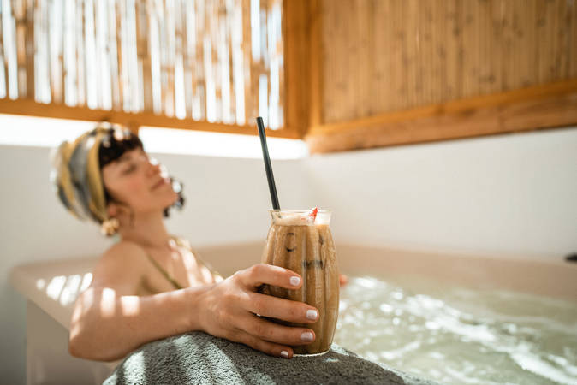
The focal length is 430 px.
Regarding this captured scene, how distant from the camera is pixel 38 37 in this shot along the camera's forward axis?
2.29m

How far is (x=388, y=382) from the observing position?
53 centimetres

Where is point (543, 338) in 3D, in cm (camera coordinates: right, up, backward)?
(79, -45, -133)

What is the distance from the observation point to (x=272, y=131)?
338 centimetres

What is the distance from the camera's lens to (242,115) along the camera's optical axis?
3.20 meters

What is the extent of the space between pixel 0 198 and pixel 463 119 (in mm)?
2466

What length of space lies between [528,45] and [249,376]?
2437 millimetres

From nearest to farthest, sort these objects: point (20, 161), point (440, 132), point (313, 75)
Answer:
point (20, 161), point (440, 132), point (313, 75)

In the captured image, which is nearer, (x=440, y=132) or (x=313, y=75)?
(x=440, y=132)

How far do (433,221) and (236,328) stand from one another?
209cm

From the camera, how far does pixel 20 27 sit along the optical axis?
7.29ft

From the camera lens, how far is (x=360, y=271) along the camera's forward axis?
2.47m

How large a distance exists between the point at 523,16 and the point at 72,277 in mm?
2525

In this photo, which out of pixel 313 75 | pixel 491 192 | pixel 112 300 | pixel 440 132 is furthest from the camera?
pixel 313 75

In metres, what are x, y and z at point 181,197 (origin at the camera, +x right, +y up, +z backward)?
(-0.41, -0.02, -1.65)

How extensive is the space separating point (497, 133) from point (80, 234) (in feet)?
7.59

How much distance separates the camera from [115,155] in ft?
4.33

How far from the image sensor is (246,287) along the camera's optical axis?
619mm

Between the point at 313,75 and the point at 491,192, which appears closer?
the point at 491,192

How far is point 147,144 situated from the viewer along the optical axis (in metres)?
2.89

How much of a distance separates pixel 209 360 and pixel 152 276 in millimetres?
573

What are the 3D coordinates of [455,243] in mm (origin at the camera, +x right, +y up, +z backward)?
(939, -287, -2420)

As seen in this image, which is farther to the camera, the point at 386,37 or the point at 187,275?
the point at 386,37
